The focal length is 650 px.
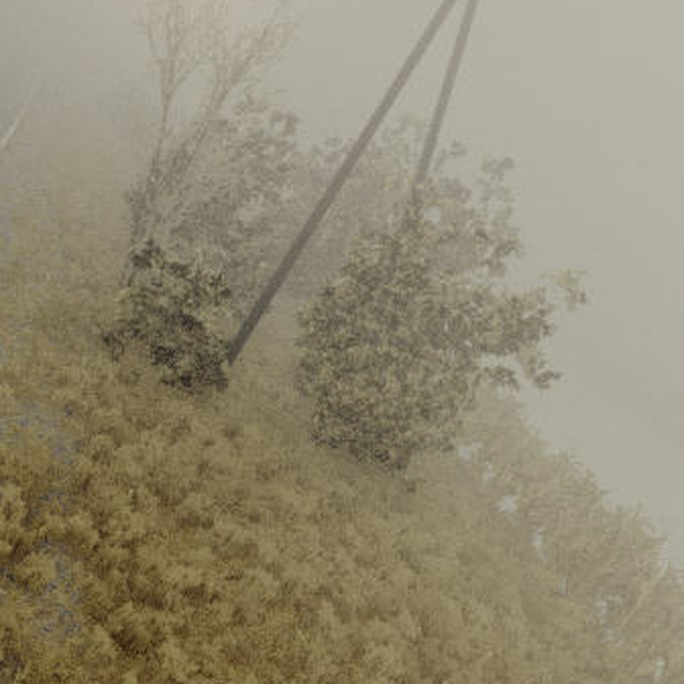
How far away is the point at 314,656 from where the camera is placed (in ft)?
25.8

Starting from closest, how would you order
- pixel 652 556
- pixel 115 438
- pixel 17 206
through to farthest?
pixel 115 438 → pixel 652 556 → pixel 17 206

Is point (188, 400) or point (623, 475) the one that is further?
point (623, 475)

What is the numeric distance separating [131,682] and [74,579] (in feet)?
5.32

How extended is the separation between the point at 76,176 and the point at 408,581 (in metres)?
20.6

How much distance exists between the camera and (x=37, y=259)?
15.3m

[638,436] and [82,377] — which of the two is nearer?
[82,377]

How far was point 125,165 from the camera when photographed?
31195 millimetres

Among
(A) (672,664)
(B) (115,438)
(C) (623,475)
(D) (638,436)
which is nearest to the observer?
(B) (115,438)

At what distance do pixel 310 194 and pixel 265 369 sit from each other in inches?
343

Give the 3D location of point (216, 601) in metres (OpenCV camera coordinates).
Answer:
(-1.64, 3.37, 8.30)

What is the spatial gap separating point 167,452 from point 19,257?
768 centimetres

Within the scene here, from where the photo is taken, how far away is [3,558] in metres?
6.82

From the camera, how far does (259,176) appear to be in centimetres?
1739

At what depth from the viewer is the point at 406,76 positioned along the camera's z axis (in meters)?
14.0

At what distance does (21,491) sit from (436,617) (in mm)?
6323

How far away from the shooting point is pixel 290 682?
736cm

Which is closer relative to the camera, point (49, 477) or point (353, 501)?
point (49, 477)

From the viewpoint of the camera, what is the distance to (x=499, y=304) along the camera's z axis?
40.0 ft

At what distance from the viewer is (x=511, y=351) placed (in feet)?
42.5

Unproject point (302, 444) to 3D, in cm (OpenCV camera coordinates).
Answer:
(-86, 214, 1341)

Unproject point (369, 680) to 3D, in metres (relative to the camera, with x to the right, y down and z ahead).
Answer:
(0.32, 4.20, 8.06)
